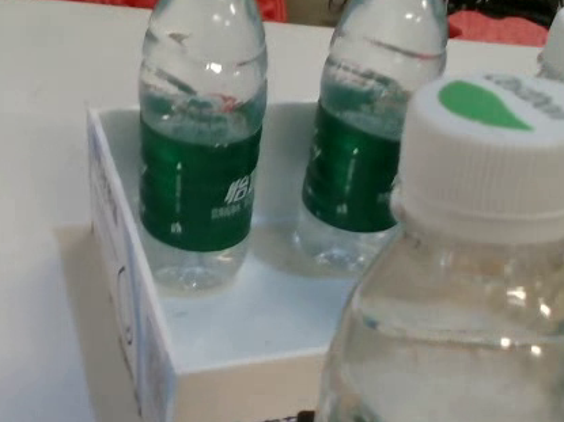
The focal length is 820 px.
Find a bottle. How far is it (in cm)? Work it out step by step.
Pixel: (204, 49)
Edge pixels: (142, 133), (260, 137)
Apparent span = √((260 − 142)² + (137 − 133)²) = 118 px
Real span ≈ 5.5 cm
Depth = focal length × real span ÷ apparent span = 820 × 5.5 ÷ 118 = 38.2 cm
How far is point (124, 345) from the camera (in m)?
0.406
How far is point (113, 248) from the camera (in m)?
0.400
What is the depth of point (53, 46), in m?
0.649
